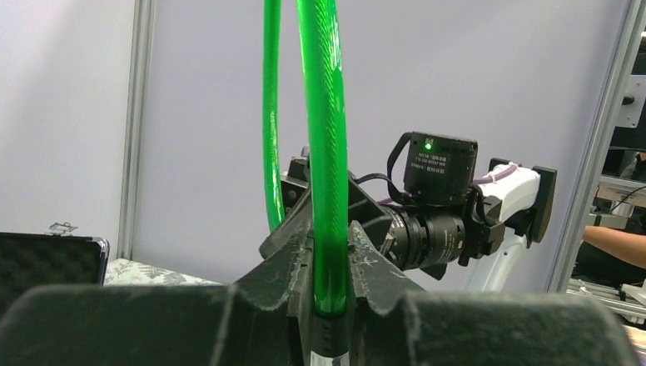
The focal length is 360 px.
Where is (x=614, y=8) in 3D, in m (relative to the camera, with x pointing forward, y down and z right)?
(0.678, -0.342, 0.574)

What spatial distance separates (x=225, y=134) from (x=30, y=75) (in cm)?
36.9

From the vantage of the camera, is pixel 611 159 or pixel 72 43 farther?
pixel 611 159

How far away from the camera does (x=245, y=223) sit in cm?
89.0

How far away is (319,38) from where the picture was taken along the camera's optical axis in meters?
0.10

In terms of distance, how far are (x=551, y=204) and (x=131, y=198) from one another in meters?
0.93

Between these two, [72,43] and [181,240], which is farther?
[181,240]

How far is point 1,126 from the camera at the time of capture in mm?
616

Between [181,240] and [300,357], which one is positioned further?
[181,240]

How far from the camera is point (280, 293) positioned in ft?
0.25

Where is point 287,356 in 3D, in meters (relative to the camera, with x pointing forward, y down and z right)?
(0.061, 0.030, -0.006)

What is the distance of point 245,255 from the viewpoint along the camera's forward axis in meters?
0.90

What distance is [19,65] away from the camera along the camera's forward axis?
62.7 cm

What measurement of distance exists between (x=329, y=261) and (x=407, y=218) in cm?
18.9

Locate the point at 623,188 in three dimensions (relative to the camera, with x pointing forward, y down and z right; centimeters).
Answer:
(84.7, 1.4, 74.1)

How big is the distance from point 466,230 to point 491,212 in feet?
0.15

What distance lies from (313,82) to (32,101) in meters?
0.77

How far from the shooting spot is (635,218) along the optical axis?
0.98m

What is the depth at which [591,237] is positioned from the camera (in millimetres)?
1004

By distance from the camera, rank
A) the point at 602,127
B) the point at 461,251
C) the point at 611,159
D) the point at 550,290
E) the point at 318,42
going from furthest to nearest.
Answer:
the point at 611,159, the point at 550,290, the point at 602,127, the point at 461,251, the point at 318,42

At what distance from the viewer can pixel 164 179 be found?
917mm

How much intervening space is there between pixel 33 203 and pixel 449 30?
894mm

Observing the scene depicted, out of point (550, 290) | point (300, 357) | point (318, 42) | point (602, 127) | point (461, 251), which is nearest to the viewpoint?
point (300, 357)
